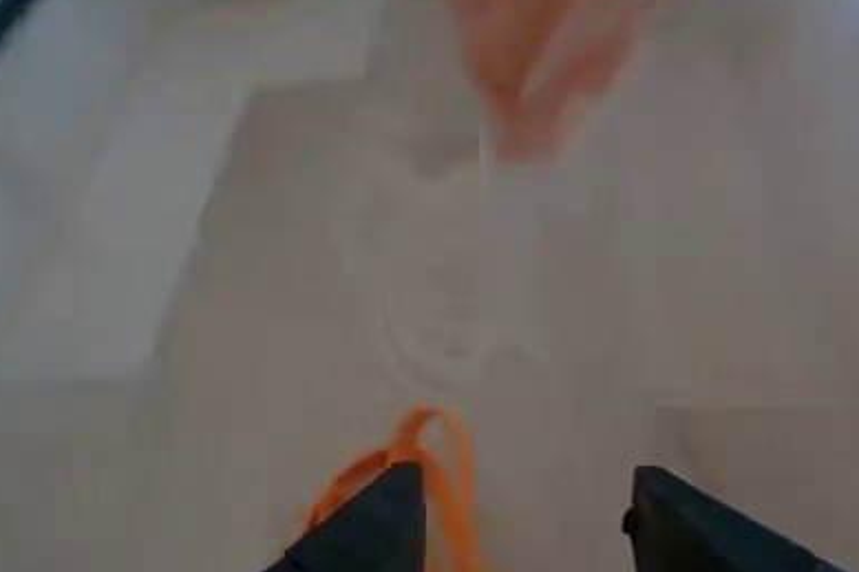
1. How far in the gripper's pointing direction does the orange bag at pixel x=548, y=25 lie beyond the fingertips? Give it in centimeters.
Estimated 21.1 cm.
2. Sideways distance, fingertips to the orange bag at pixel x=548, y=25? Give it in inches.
Just about 1.0 in to the right.
